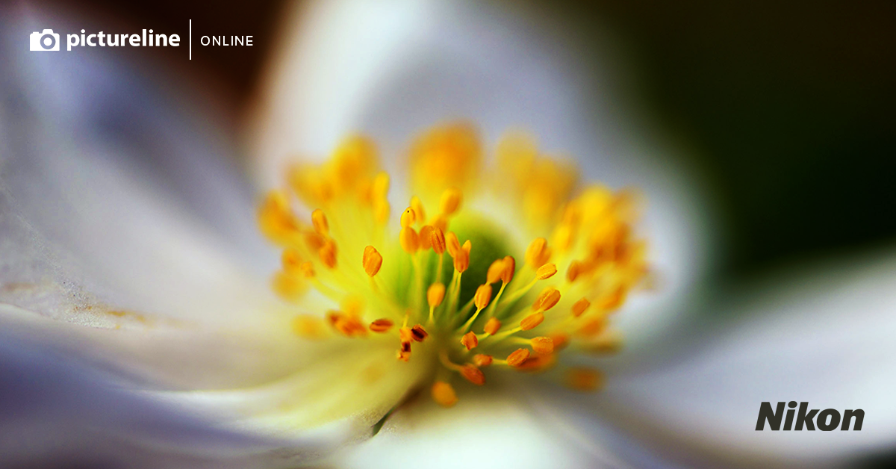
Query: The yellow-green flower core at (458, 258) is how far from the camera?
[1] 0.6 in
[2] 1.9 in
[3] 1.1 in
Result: 2
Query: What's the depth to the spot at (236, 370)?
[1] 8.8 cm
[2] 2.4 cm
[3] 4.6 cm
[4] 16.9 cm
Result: 3
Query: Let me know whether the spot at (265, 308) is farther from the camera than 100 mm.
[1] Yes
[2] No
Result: 2
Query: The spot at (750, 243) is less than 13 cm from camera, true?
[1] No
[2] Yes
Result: 2
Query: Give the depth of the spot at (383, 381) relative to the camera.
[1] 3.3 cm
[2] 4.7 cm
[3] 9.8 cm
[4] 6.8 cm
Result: 2
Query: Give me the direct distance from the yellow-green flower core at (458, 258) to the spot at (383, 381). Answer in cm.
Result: 0.6 cm
